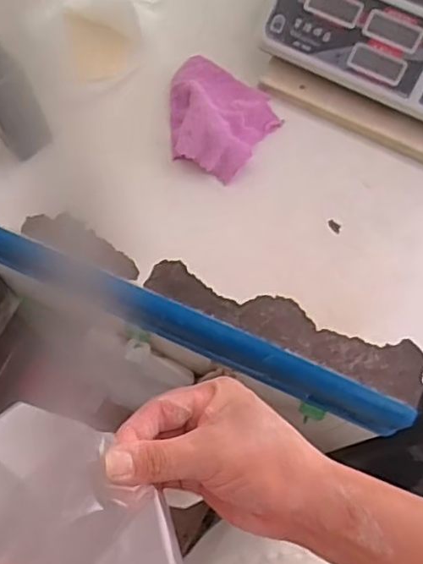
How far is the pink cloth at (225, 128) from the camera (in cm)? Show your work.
Opposite edges: (177, 69), (276, 129)
Physical size ≈ 13.5 cm
Size in the image = √((276 - 177)² + (129 - 69)²) = 116 px
Focal length ≈ 590 px
Depth = focal length · physical size / size in the image = 590 · 13.5 / 116 = 68.7 cm
